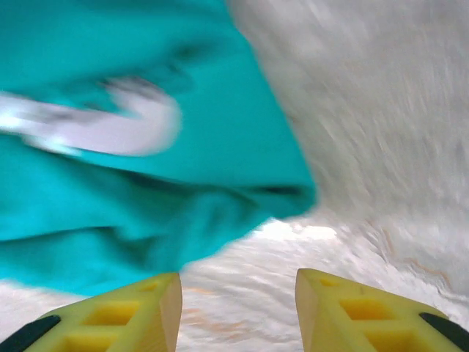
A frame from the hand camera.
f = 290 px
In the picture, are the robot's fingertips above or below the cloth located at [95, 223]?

Below

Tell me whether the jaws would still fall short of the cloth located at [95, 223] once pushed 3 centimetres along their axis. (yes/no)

Yes

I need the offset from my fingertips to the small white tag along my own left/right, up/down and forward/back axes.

3.2 centimetres left; 4.3 centimetres up; 4.9 centimetres forward

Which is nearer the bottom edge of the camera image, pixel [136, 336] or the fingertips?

Pixel [136, 336]

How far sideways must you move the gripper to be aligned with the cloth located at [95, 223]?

6.7 centimetres left

